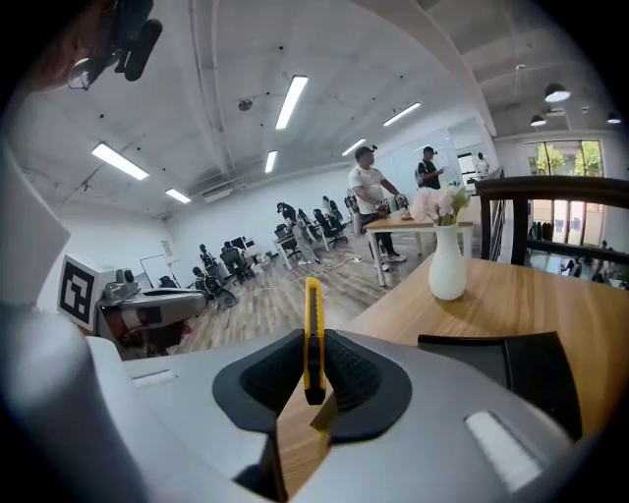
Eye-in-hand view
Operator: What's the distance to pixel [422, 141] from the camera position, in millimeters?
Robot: 3162 mm
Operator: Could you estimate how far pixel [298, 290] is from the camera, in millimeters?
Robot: 2371 mm
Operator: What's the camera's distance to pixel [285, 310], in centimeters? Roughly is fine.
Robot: 194 cm
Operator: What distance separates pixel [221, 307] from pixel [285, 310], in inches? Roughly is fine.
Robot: 72 in
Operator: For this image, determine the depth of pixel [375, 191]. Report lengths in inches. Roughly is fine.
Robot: 64 in
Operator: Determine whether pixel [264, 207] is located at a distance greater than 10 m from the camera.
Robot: no
